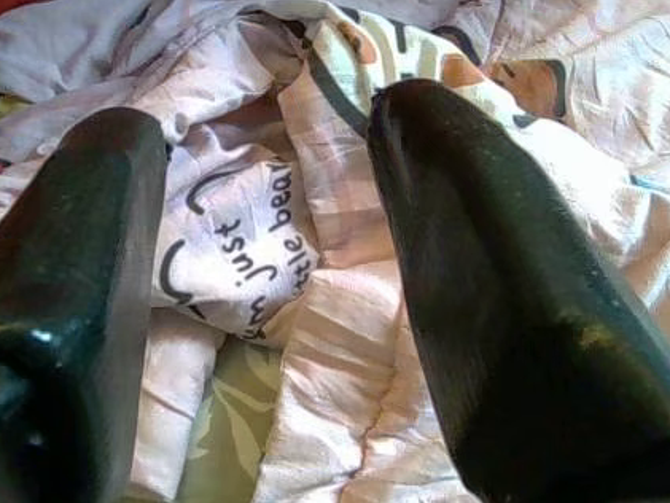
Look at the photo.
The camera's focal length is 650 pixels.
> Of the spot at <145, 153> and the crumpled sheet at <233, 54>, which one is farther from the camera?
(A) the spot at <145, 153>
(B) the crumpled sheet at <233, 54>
(B) the crumpled sheet at <233, 54>
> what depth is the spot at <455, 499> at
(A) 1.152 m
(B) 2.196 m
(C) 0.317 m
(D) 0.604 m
(C) 0.317 m
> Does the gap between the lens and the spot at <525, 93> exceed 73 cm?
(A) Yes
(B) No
(B) No
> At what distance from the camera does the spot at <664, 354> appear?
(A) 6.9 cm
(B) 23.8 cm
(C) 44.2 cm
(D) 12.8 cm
(A) 6.9 cm
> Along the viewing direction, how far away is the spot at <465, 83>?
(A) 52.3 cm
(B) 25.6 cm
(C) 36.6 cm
(C) 36.6 cm
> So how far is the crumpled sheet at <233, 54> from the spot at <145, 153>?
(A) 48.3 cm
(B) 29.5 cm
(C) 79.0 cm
(B) 29.5 cm
